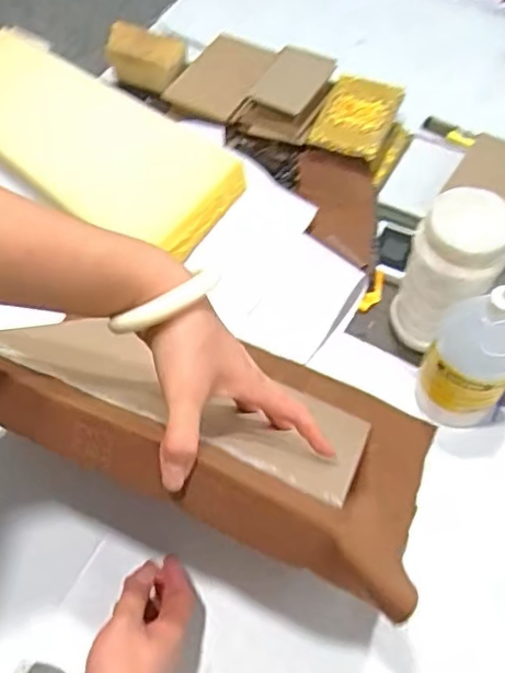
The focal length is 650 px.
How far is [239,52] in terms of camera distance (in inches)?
34.73

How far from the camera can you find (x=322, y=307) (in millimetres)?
730

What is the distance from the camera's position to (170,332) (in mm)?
396

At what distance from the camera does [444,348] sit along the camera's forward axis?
587mm

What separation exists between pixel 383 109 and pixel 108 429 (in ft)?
1.949

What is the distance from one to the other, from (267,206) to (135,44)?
0.308 meters

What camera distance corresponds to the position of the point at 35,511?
24.84 inches

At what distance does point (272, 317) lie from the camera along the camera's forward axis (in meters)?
0.741

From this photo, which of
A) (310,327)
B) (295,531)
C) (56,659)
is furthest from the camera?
(310,327)

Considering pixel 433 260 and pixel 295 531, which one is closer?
pixel 295 531

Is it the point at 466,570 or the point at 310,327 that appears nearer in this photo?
the point at 466,570

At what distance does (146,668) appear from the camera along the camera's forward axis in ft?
1.466

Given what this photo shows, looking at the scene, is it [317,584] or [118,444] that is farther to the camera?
[317,584]

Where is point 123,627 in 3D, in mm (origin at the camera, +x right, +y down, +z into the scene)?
(-95, 212, 461)

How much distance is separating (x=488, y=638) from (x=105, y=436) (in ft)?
1.288

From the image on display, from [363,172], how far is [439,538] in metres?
0.431

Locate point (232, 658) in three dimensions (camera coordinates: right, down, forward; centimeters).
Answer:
(-1.8, 28.2, 56.0)

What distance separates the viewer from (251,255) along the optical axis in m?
0.768

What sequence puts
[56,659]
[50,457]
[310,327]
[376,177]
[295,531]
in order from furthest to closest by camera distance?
[376,177] → [310,327] → [50,457] → [56,659] → [295,531]

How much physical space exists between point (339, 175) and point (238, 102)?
16.7cm

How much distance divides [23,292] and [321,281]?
42.9 cm

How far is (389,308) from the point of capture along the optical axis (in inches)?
29.03

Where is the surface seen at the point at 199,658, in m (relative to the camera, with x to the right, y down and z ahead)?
(-0.047, 0.282, 0.558)
